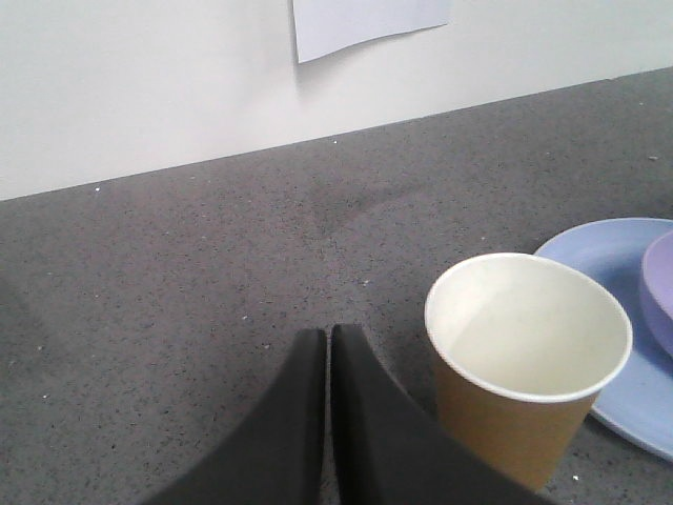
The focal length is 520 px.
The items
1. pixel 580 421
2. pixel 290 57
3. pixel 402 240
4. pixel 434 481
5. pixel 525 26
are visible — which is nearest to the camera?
pixel 434 481

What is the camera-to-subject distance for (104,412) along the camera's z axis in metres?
0.36

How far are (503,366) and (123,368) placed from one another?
269 millimetres

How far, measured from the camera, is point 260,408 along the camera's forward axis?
0.08 meters

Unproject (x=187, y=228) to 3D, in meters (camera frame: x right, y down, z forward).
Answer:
(-0.136, -0.001, 0.517)

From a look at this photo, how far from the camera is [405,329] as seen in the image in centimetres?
39.3

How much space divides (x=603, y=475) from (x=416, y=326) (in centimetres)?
14.6

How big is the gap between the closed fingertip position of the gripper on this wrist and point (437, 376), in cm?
14.5

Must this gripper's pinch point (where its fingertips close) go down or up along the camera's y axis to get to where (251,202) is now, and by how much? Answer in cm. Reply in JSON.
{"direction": "up", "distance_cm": 5.8}

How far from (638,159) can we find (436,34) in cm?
25.6

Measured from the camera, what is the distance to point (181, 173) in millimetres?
598

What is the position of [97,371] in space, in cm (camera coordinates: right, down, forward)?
(-16.8, 10.6, 38.8)

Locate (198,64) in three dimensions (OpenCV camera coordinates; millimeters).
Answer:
(-136, -178, 561)

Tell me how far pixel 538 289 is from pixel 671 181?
1.063 ft

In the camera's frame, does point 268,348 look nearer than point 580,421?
No

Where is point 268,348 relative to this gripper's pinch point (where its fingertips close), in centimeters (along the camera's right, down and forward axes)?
(-4.2, 6.0, 26.9)

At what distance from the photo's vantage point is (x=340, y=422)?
0.10 m

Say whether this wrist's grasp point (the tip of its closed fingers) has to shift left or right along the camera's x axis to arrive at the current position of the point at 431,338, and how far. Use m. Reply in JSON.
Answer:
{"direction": "right", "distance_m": 0.049}

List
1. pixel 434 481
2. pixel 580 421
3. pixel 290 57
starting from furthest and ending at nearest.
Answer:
pixel 290 57 → pixel 580 421 → pixel 434 481

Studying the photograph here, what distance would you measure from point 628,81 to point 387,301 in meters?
0.48

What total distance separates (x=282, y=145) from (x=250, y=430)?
581 millimetres

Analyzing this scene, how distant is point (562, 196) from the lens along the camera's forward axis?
1.635 feet

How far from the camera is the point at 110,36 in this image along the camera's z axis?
52.5cm

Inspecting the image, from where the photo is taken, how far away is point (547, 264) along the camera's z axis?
0.27 m

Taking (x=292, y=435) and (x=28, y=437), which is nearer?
(x=292, y=435)

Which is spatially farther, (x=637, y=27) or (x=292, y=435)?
(x=637, y=27)

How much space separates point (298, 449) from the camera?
2.76 inches
